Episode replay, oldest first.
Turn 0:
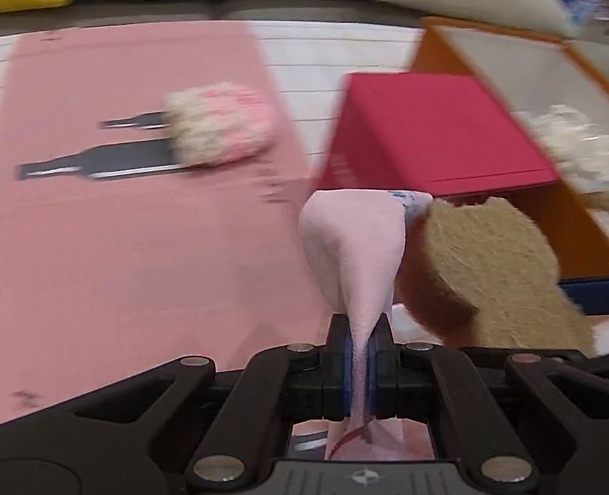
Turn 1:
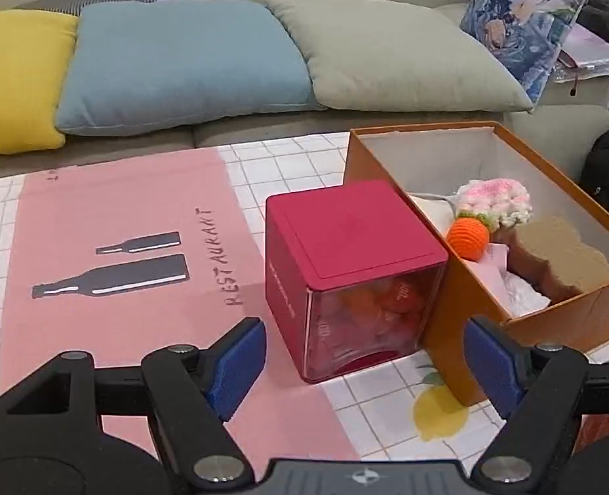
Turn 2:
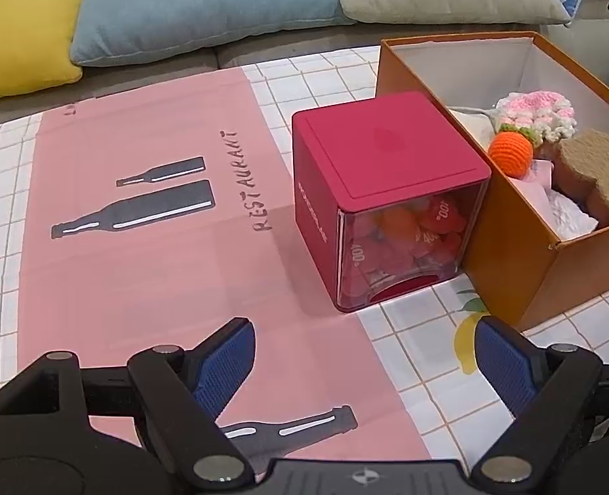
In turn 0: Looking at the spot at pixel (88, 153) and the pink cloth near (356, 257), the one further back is the spot at pixel (88, 153).
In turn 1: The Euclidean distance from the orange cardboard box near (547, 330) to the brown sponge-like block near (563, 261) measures 0.095 m.
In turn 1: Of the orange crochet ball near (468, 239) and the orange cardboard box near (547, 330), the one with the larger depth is the orange crochet ball.
